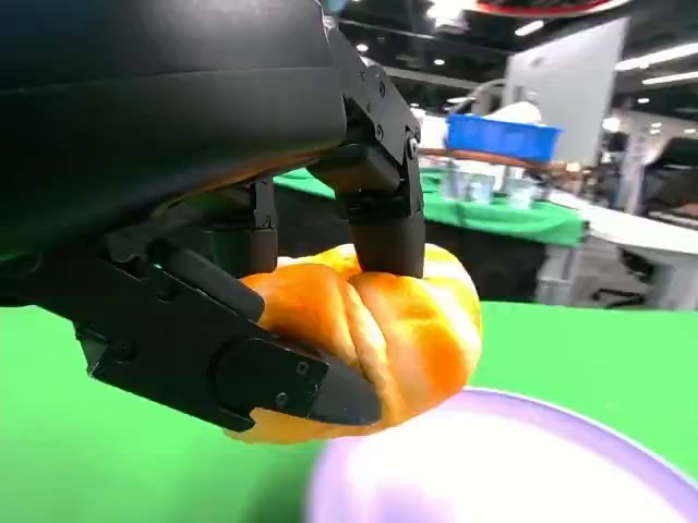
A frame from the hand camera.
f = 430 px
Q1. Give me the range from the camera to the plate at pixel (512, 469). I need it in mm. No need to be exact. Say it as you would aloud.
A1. Two hundred thirty-six millimetres

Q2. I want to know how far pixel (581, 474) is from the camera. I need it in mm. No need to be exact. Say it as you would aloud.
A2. Two hundred thirty-two millimetres

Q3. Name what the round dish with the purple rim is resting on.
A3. a bright green surface

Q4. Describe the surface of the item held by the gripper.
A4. shiny golden-brown with deep creases

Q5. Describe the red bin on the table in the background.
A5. The bin on the background table is blue, not red.

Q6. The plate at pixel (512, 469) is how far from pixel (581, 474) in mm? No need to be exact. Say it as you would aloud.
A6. Thirty-seven millimetres

